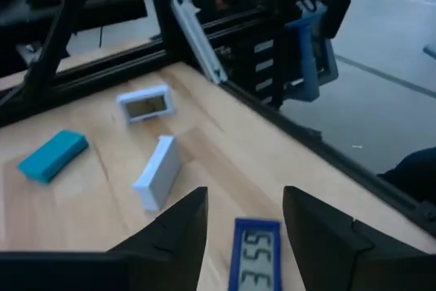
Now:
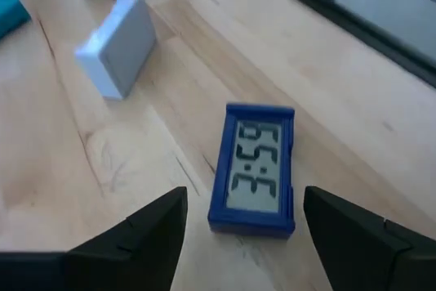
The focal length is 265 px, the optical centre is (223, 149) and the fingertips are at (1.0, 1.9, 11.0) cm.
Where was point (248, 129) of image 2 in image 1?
[250, 236]
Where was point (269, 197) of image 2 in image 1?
[267, 288]
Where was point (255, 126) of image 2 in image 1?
[255, 233]
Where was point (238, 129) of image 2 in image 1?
[243, 236]
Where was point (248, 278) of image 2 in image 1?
out of view
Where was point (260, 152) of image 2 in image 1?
[258, 254]
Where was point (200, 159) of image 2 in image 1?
[219, 260]
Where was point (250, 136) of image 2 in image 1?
[252, 241]
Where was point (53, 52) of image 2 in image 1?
[106, 172]
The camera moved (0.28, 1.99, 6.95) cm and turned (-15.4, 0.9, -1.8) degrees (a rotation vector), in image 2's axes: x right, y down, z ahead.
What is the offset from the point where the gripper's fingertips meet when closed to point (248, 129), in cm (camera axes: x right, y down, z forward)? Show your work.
In image 1: (250, 236)
Lens distortion: small
Without the rotation = (250, 236) rotated by (15.4, -0.9, 1.8) degrees = (243, 162)
Disparity in y = 162 - 129 = 33 px
Pixels from centre = 162 - 149 = 13 px
Depth = (focal length * move down - pixels from centre * move ahead) / disparity = (265 * 1.99 - 13 * 6.95) / 33 = (527.35 - 90.35) / 33 = 437 / 33 = 13.2 cm
Right of the camera = (x - centre x) * depth / focal length = (248 - 223) * 13.2 / 265 = 1.2 cm
Down from the camera = (y - centre y) * depth / focal length = (129 - 149) * 13.2 / 265 = -1.0 cm
From the fingertips = (right, down, depth) - fingertips = (1.2, -1.0, 13.2) - (1.0, 1.9, 11.0) = (0.2, -2.9, 2.2) cm
Between the fingers? no
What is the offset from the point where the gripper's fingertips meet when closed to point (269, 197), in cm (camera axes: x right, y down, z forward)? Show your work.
In image 1: (267, 288)
Lens distortion: small
Without the rotation = (267, 288) rotated by (15.4, -0.9, 1.8) degrees = (256, 208)
Disparity in x = 256 - 269 = -13 px
Pixels from centre = 256 - 223 = 33 px
Depth = (focal length * move right - pixels from centre * move ahead) / disparity = (265 * 0.28 - 33 * 6.95) / (-13) = (74.2 - 229.35) / (-13) = -155.15 / (-13) = 11.9 cm
Right of the camera = (x - centre x) * depth / focal length = (269 - 223) * 11.9 / 265 = 2.1 cm
Down from the camera = (y - centre y) * depth / focal length = (197 - 149) * 11.9 / 265 = 2.2 cm
From the fingertips = (right, down, depth) - fingertips = (2.1, 2.2, 11.9) - (1.0, 1.9, 11.0) = (1.1, 0.3, 0.9) cm
Between the fingers? maybe
